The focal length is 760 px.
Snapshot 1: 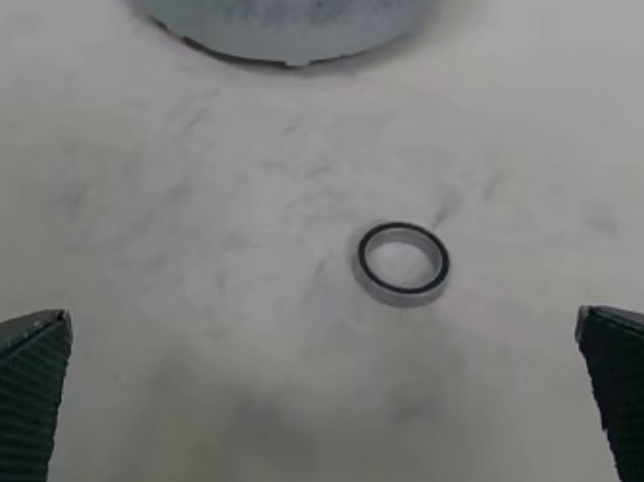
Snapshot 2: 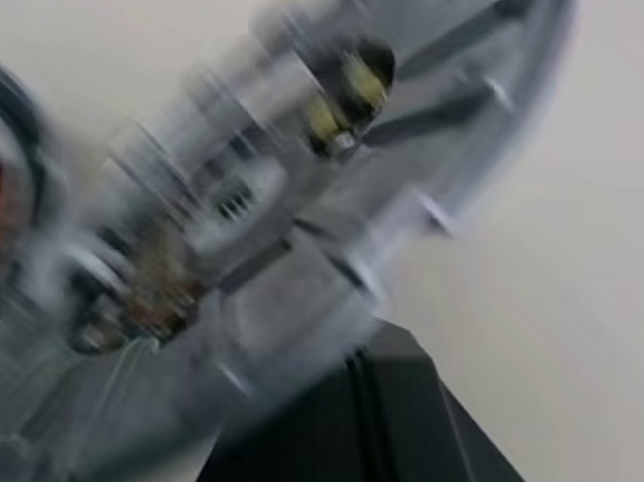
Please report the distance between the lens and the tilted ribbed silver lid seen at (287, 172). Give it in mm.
124
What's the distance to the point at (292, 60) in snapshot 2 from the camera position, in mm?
137
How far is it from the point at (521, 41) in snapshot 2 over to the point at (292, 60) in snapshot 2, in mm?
60
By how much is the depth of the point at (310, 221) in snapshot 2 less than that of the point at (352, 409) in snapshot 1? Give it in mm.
63
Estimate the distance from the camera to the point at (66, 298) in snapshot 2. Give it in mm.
118
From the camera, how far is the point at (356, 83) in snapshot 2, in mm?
119
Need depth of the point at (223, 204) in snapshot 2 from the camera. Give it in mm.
126
